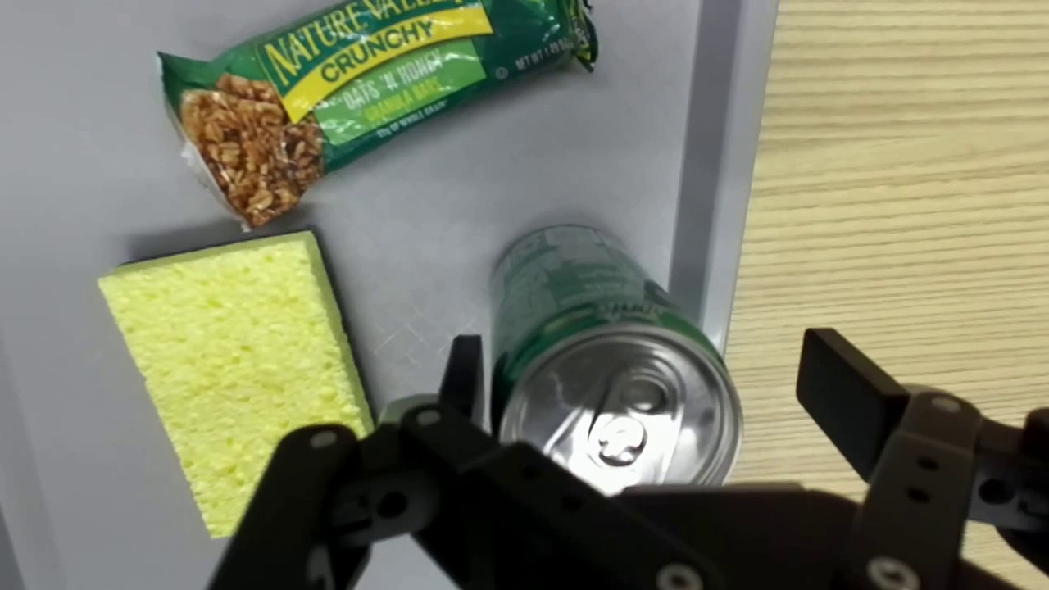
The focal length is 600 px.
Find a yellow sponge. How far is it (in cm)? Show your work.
Location: (238, 361)
Edges: (156, 409), (342, 326)
Size in the image = √((342 - 156)² + (409 - 326)²) = 204 px
True size ≈ 7.3 cm
Depth = focal length × true size / size in the image = 600 × 7.3 / 204 = 21.5 cm
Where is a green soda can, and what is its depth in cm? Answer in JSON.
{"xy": [615, 369], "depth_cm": 12.8}
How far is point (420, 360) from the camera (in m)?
0.236
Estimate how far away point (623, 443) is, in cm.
13.2
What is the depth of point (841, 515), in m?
0.087
